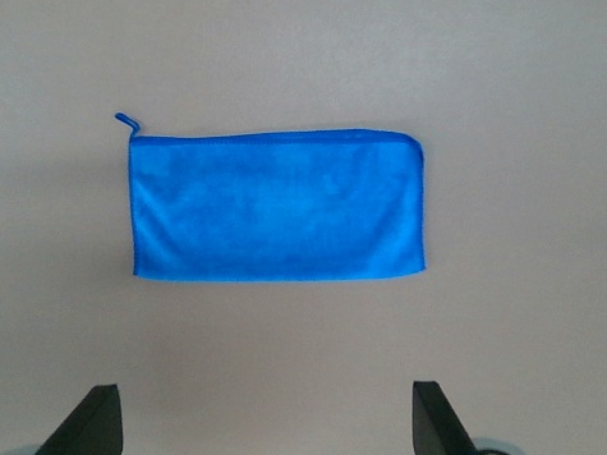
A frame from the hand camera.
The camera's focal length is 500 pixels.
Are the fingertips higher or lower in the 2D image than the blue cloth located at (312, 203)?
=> In the 2D image, the fingertips appear lower than the blue cloth located at (312, 203).
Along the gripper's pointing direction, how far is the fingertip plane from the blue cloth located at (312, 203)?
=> 33.8 cm from the fingertips.
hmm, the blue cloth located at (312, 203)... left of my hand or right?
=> For the blue cloth located at (312, 203), it's right.
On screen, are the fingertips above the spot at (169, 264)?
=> No.
